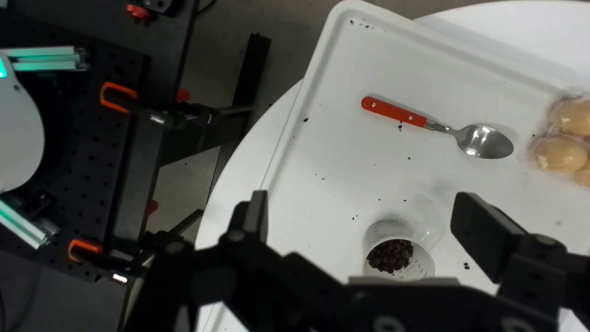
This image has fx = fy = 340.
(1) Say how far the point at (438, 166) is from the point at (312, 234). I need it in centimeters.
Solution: 20.2 centimeters.
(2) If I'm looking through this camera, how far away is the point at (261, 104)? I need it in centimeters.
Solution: 123.4 centimeters.
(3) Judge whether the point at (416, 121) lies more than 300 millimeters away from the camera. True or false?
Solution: True.
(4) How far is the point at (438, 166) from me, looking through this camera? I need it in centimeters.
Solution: 46.2 centimeters.
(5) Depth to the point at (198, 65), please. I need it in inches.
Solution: 48.6 inches.
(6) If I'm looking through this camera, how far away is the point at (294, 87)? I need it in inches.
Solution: 18.6 inches.
